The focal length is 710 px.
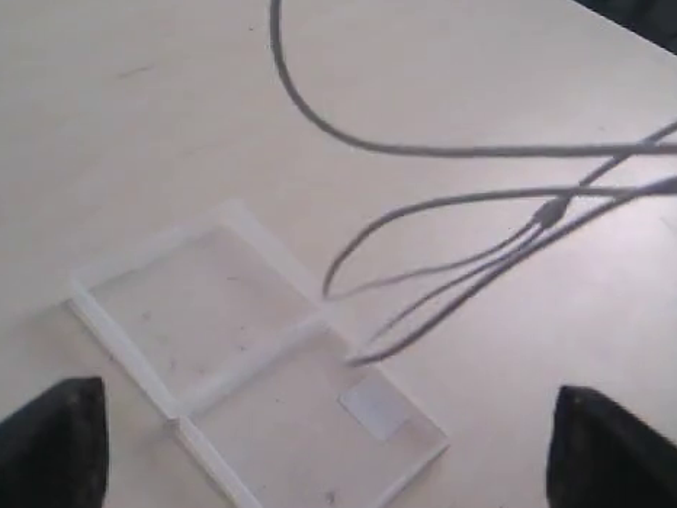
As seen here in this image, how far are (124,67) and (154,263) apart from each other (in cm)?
19.3

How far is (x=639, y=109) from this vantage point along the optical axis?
0.655 m

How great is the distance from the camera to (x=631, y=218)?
1.770 feet

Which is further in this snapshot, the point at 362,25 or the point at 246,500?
the point at 362,25

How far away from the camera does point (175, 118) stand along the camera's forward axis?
0.497 metres

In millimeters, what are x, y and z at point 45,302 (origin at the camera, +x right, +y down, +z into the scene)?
(-152, 25, 373)

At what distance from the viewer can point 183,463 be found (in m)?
0.330

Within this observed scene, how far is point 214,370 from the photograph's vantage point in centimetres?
36.6

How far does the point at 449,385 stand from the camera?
1.294ft

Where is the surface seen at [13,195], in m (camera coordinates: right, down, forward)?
(-0.189, -0.034, 0.417)

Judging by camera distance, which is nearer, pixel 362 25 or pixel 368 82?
pixel 368 82

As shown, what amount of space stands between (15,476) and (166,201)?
366 millimetres

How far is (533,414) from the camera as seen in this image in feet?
1.295

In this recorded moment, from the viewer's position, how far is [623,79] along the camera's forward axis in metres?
0.690

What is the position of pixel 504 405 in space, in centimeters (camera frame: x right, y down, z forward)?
(9.1, 8.3, 39.4)

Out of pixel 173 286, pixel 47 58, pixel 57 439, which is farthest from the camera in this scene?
pixel 47 58

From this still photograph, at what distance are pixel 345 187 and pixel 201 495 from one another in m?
0.235

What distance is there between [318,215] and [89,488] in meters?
0.359

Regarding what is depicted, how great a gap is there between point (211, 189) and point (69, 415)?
364 mm

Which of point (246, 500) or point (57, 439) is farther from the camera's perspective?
point (246, 500)

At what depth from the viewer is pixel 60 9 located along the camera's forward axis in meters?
0.554

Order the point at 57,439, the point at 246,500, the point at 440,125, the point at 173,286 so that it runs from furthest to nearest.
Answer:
the point at 440,125 → the point at 173,286 → the point at 246,500 → the point at 57,439

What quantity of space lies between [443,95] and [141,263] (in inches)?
12.28
